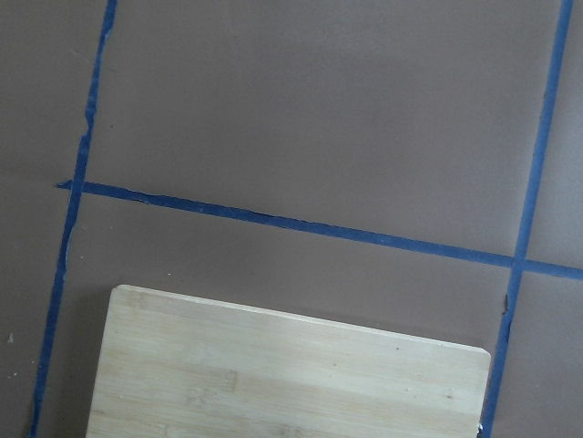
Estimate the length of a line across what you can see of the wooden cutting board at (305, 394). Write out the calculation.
Real size ≈ 33.6 cm
Edge pixels: (99, 359), (478, 424)
Size in the image = √((478 - 99)² + (424 - 359)²) = 385 px
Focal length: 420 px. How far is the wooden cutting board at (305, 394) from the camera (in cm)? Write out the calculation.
Distance = focal length × real size / size in the image = 420 × 33.6 / 385 = 36.7 cm
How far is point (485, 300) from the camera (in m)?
0.382
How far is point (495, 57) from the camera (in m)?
0.382
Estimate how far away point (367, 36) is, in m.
0.382
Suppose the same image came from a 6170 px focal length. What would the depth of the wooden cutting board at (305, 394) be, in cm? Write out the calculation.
Distance = focal length × real size / size in the image = 6170 × 33.6 / 385 = 538.5 cm
